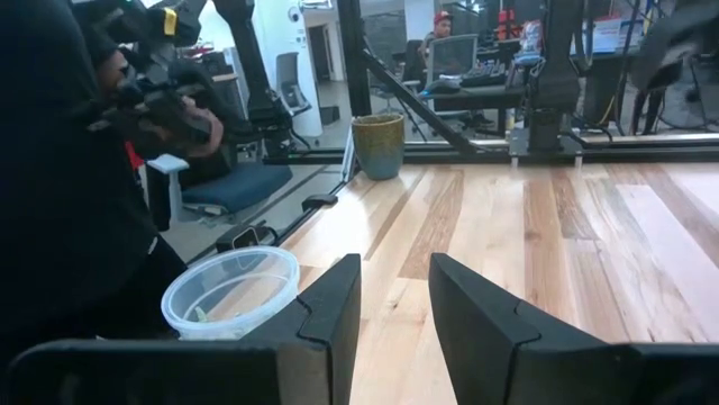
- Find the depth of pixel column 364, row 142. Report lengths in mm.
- 681 millimeters
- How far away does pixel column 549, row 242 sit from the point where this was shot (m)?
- 0.440 meters
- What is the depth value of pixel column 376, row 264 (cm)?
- 44.3 centimeters
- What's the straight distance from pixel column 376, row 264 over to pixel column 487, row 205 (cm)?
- 22.0 centimeters
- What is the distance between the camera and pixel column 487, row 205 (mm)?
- 557 millimeters
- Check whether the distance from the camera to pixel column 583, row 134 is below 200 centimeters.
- yes
